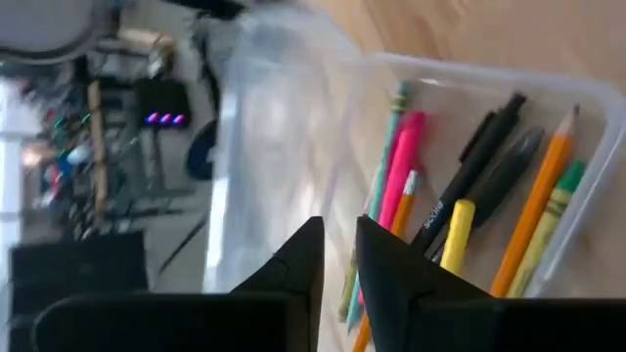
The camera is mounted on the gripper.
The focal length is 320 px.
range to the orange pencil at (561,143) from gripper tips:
103 mm
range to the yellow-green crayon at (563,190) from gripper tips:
97 mm
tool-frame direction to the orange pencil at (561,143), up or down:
up
